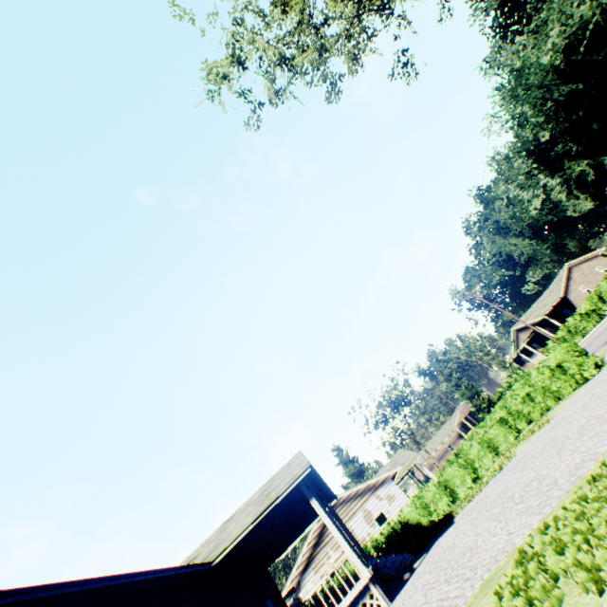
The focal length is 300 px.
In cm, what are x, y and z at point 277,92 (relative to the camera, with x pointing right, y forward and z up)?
(-126, 1464, 1018)

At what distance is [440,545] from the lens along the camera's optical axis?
1052 cm

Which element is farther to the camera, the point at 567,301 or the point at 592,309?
the point at 567,301

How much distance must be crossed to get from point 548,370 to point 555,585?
1887cm

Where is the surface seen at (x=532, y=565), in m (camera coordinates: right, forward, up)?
(2.57, 3.40, -2.94)

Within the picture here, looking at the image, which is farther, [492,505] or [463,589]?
[492,505]

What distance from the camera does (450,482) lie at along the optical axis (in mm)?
21438

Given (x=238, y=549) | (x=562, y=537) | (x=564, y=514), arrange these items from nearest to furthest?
(x=562, y=537) < (x=564, y=514) < (x=238, y=549)

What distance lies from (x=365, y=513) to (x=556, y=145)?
193 feet

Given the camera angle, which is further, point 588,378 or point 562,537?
point 588,378

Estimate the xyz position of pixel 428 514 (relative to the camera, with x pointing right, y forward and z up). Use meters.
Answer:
(8.42, 20.50, -14.25)

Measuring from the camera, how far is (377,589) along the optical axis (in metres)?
9.35

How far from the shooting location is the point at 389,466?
37.1 m

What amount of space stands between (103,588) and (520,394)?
22971mm

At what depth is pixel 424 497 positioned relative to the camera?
21.2m

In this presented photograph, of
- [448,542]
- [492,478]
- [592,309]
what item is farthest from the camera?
[592,309]

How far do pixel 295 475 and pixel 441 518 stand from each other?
494 inches

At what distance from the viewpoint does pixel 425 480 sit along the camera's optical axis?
230 ft

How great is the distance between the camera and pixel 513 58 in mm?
48375

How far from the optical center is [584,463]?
6004mm

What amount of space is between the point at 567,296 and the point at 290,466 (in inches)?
1861

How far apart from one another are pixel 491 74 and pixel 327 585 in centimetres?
7143

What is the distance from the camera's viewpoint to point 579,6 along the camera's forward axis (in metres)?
37.9
